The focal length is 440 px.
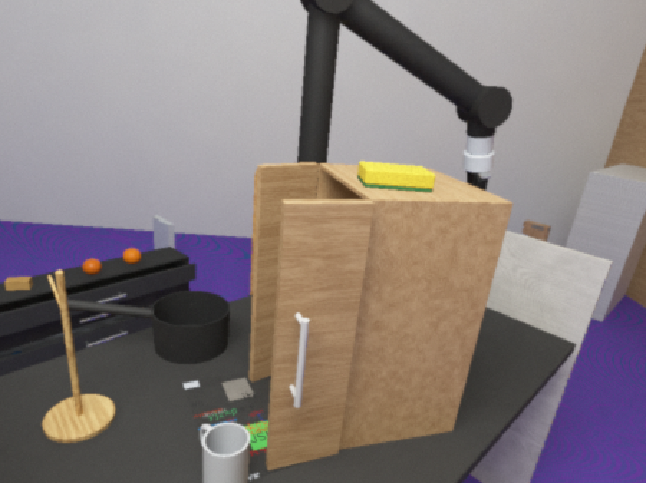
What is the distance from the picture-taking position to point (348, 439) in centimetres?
75.9

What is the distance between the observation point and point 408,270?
0.669 m

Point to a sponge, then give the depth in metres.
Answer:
[395, 177], 0.678 metres

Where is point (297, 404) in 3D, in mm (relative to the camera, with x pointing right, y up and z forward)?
(-36, -238, 630)

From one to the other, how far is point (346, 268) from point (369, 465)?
36.4 cm

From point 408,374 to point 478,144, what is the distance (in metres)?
0.693

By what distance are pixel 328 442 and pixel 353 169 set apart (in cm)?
47.9

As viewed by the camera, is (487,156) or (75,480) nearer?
(75,480)

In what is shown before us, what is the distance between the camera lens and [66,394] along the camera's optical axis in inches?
32.69

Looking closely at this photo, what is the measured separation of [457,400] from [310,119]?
2.241 ft

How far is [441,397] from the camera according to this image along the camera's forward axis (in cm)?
78.9

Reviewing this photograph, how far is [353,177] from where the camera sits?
0.753m

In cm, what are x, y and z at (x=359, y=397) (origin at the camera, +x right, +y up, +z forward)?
(6.2, -26.4, 73.2)

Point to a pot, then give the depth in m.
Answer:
(178,313), 1.074 m

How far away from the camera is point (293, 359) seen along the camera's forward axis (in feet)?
2.109

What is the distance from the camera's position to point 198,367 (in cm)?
94.5

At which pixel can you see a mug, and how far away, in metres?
(228, 467), 0.632 metres

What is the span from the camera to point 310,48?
39.45 inches
